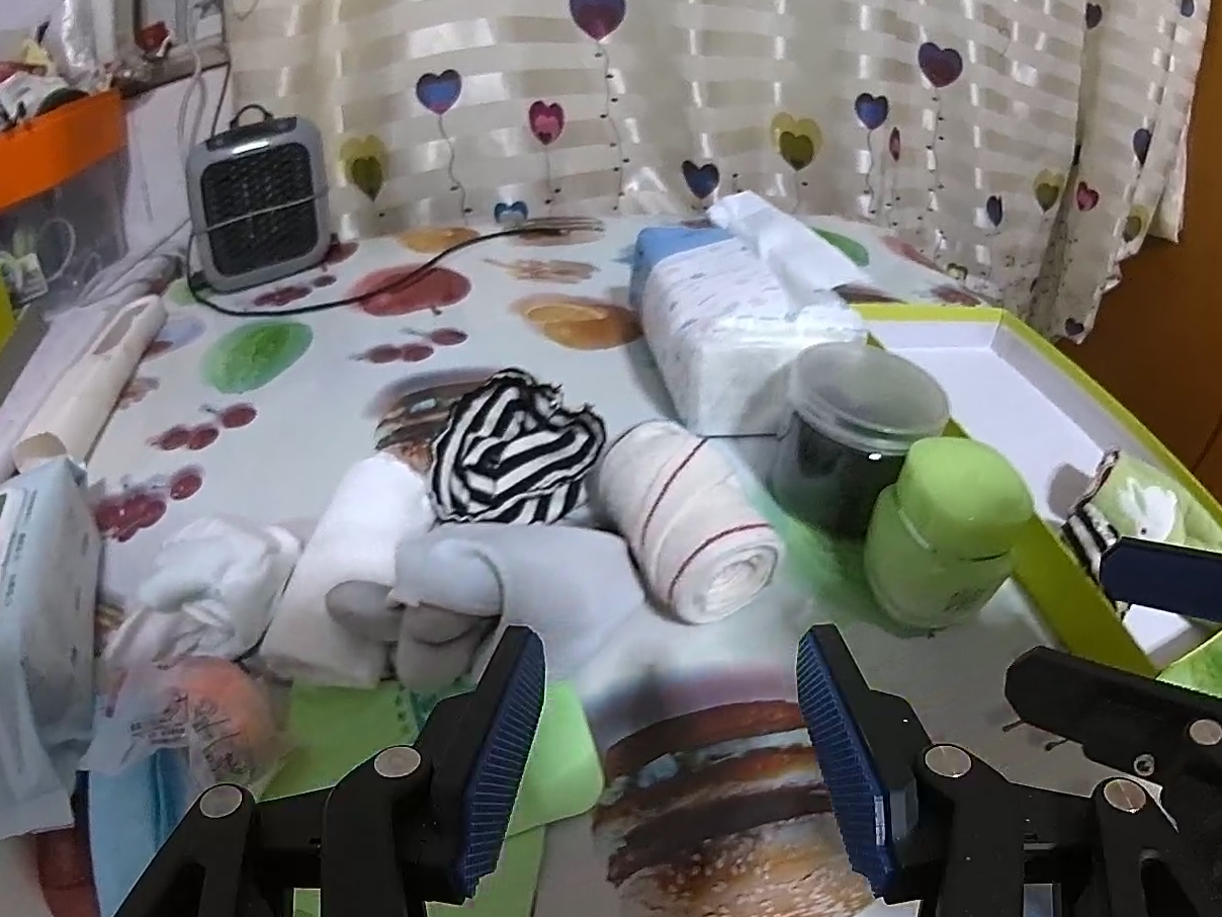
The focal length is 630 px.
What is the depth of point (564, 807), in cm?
16.4
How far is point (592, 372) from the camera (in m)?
0.340
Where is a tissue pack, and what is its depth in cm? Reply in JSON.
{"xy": [721, 323], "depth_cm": 26.6}
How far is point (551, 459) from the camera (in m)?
0.249
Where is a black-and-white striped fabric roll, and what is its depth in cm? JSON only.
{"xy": [514, 455], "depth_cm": 23.9}
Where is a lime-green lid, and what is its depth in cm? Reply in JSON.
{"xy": [963, 497], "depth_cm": 19.6}
